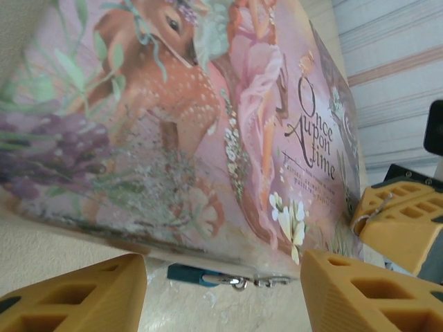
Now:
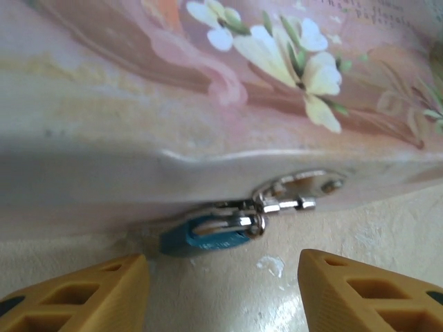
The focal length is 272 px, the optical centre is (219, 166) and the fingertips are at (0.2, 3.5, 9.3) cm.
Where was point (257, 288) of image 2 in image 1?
[198, 311]
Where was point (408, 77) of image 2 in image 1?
[325, 236]
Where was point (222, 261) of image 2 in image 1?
[186, 287]
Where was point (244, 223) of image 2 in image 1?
[233, 281]
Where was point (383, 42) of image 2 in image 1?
[322, 215]
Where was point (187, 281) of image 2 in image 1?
[164, 295]
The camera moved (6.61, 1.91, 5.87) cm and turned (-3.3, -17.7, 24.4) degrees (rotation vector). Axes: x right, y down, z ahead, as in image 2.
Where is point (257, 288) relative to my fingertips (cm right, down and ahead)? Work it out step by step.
Same point in image 1: (198, 311)
Lens distortion: small
With the camera's turn undone = (198, 311) rotated by (3.3, 17.7, -24.4) degrees = (342, 277)
Disparity in x = 342 - 257 = 85 px
Pixels from centre = 342 - 219 = 123 px
Depth = (focal length · move right - pixels from centre · move ahead) / disparity = (272 · 6.61 - 123 · 5.87) / 85 = (1797.92 - 722.01) / 85 = 1075.91 / 85 = 12.7 cm
Right of the camera = (x - centre x) · depth / focal length = (257 - 219) · 12.7 / 272 = 1.8 cm
Down from the camera = (y - centre y) · depth / focal length = (288 - 166) · 12.7 / 272 = 5.7 cm
Offset = (right, down, depth) - fingertips = (1.8, 5.7, 12.7) - (0.2, 3.5, 9.3) = (1.6, 2.2, 3.4) cm
Between the fingers? no
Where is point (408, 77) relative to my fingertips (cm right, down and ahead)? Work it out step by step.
Same point in image 1: (325, 236)
Lens distortion: small
With the camera's turn undone = (325, 236) rotated by (3.3, 17.7, -24.4) degrees = (457, 153)
Disparity in y = 153 - 77 = 76 px
Pixels from centre = 153 - 166 = -13 px
Depth = (focal length · move down - pixels from centre · move ahead) / disparity = (272 · 1.91 - (-13) · 5.87) / 76 = (519.52 - (-76.31)) / 76 = 595.83 / 76 = 7.8 cm
Right of the camera = (x - centre x) · depth / focal length = (408 - 219) · 7.8 / 272 = 5.4 cm
Down from the camera = (y - centre y) · depth / focal length = (77 - 166) · 7.8 / 272 = -2.6 cm
Offset = (right, down, depth) - fingertips = (5.4, -2.6, 7.8) - (0.2, 3.5, 9.3) = (5.2, -6.1, -1.5) cm
Between the fingers? no
